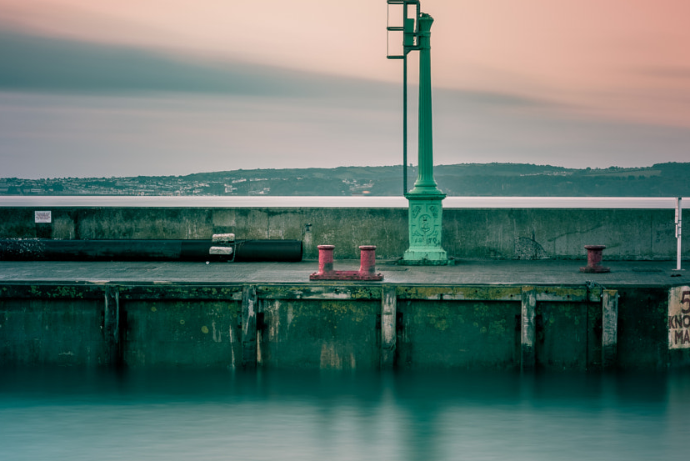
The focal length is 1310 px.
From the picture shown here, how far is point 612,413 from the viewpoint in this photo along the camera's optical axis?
16.3 meters

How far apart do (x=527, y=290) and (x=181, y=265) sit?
6405mm

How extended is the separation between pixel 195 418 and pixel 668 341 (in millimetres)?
6413

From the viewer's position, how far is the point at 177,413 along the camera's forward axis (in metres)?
16.7

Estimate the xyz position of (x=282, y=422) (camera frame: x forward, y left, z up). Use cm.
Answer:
(1615, 76, -236)

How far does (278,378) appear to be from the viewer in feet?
63.3

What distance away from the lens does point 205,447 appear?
48.4 ft

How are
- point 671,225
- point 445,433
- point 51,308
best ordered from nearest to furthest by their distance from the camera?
point 445,433 < point 51,308 < point 671,225

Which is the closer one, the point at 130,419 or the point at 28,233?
the point at 130,419

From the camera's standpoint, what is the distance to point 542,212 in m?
23.1

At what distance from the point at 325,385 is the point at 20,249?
264 inches

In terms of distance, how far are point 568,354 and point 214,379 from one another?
17.1 feet

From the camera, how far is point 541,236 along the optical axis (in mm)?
22471

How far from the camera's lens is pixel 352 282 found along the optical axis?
1798 cm

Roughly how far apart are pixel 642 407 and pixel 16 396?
27.5 feet

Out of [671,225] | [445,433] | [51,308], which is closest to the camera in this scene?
[445,433]

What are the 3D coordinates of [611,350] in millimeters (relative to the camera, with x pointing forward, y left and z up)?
(17595, -3617, -1633)

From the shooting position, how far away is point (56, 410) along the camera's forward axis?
17.0 meters

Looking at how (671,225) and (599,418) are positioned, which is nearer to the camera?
(599,418)

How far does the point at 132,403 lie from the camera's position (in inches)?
681

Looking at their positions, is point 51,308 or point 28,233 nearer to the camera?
point 51,308

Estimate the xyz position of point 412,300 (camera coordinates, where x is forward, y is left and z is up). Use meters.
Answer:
(18.05, -0.94, -0.97)

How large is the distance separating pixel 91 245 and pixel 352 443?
28.4 feet
